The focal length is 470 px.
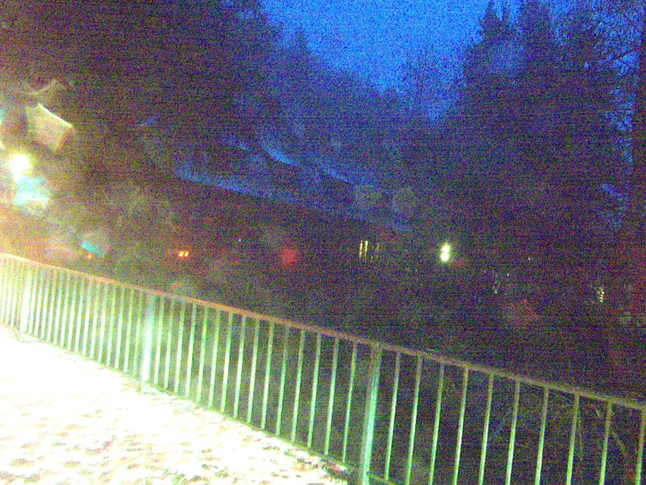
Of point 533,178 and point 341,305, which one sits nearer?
point 533,178

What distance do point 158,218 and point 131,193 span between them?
1182cm

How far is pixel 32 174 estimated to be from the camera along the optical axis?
45.7 feet

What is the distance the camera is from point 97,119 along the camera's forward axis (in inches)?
503

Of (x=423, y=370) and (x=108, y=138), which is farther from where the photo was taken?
(x=423, y=370)

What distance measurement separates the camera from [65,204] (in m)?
14.0

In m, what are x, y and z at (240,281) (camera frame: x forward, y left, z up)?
(12.65, 2.19, -1.02)

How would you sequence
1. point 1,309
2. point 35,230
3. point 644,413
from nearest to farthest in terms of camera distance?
point 1,309, point 644,413, point 35,230

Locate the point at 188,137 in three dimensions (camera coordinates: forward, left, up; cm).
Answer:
(1167, 323, 242)

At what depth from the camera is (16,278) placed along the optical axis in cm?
603

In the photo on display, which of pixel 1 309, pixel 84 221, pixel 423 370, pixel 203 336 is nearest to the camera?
pixel 1 309

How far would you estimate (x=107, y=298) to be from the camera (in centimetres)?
482

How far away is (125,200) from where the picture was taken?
10.4m

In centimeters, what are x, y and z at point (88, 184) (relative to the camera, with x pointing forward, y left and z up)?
(1153, 553, 130)

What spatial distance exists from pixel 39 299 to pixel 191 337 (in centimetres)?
737

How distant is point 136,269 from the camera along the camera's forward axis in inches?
483

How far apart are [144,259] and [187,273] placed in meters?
1.99

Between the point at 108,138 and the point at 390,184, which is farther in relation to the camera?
the point at 390,184

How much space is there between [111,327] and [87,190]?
10.8 feet

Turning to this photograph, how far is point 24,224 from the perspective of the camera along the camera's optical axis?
12.4 metres

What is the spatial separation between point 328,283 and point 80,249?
6147 millimetres

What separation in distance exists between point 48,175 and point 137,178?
4.98m

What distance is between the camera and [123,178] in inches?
396
